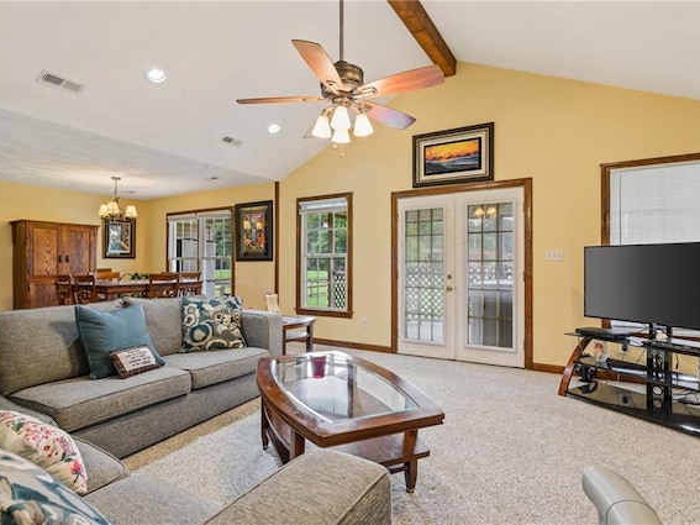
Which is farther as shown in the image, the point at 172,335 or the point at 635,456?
the point at 172,335

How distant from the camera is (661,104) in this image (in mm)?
3677

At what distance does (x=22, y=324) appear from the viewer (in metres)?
2.26

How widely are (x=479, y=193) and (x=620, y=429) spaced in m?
2.72

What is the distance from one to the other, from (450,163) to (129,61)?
3.46m

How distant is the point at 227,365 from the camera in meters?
2.92

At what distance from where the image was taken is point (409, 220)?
16.7 feet

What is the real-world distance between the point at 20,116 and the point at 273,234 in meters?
3.37

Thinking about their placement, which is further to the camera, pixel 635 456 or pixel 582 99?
pixel 582 99

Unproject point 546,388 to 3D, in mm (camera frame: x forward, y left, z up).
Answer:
(3680, -1833, -1176)

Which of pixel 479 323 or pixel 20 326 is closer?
pixel 20 326

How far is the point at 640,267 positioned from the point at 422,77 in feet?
7.58

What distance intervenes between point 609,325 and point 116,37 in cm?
507

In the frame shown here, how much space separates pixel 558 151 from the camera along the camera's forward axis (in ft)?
13.7

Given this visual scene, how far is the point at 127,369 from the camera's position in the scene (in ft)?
8.05

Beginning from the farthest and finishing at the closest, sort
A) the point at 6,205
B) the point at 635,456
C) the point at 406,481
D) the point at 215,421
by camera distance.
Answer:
the point at 6,205
the point at 215,421
the point at 635,456
the point at 406,481

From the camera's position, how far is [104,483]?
4.41 ft

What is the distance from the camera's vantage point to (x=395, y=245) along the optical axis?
16.9 feet

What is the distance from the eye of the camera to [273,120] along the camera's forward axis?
15.6 ft

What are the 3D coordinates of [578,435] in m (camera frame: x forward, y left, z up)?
(2.71, -1.57, -1.19)

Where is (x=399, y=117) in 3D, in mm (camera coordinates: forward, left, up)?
(2974, -374, 1093)

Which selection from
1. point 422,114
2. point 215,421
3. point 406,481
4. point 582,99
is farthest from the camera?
point 422,114

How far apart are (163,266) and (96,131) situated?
419cm
